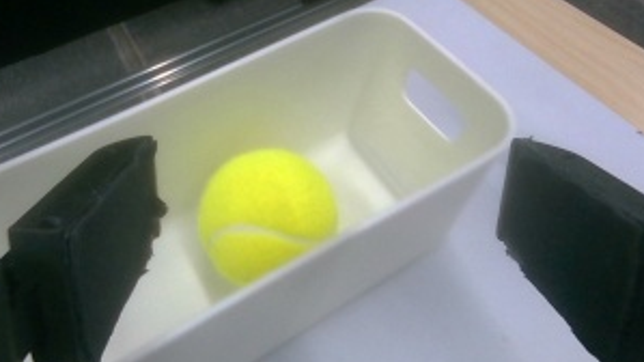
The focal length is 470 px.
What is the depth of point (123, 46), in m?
1.304
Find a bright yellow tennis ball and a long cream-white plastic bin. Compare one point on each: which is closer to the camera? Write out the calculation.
Bright yellow tennis ball: pixel (268, 205), depth ≈ 20.6 cm
Long cream-white plastic bin: pixel (354, 93), depth ≈ 26.5 cm
Depths: 20.6 < 26.5
Closer: bright yellow tennis ball
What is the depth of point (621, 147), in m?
0.287
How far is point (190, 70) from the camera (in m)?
1.242
